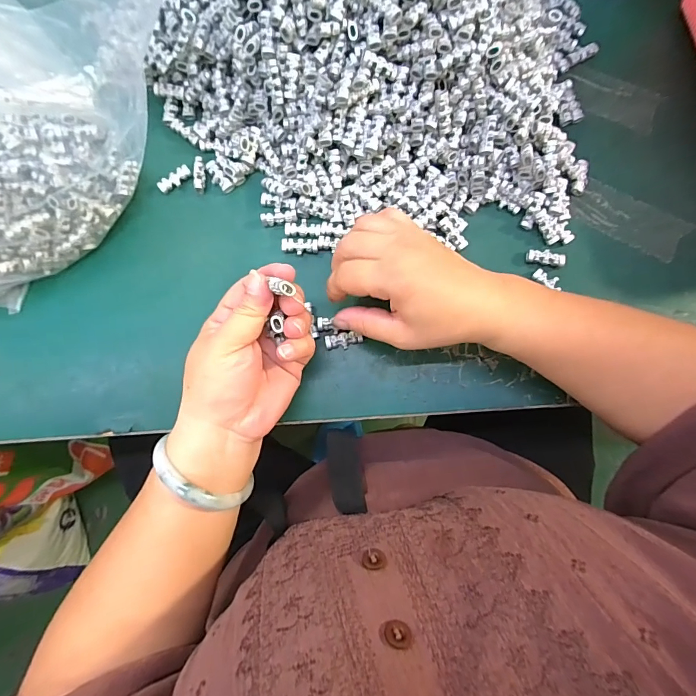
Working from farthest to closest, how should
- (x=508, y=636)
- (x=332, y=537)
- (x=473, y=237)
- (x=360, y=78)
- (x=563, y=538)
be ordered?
1. (x=473, y=237)
2. (x=360, y=78)
3. (x=332, y=537)
4. (x=563, y=538)
5. (x=508, y=636)

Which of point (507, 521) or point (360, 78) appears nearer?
point (507, 521)

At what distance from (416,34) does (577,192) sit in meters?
0.185

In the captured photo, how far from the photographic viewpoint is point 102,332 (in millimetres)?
325

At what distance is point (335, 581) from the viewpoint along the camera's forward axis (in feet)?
0.681

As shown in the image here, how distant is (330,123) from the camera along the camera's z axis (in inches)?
12.17

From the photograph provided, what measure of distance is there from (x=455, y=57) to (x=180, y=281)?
0.916 feet

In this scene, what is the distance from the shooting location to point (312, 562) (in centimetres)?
22.5

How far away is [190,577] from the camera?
25.6 cm

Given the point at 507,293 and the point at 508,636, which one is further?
the point at 507,293

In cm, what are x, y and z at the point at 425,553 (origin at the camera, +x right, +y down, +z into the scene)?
(4.3, 11.0, 21.7)

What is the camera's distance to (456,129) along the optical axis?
12.28 inches

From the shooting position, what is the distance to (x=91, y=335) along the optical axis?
1.064 ft

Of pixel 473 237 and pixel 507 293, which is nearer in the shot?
pixel 507 293

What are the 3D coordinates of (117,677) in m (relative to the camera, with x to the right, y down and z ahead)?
(-0.124, 0.177, 0.225)

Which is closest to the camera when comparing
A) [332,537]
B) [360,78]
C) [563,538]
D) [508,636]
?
[508,636]

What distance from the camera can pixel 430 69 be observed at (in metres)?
0.289

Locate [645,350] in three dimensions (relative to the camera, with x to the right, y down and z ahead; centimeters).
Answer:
(19.3, 0.1, 24.5)

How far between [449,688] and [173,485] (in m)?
0.172

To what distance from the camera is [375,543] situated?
0.226 meters

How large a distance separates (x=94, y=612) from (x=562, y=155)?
1.507ft

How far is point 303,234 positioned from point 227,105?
126 mm

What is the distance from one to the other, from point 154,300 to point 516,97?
1.097 feet
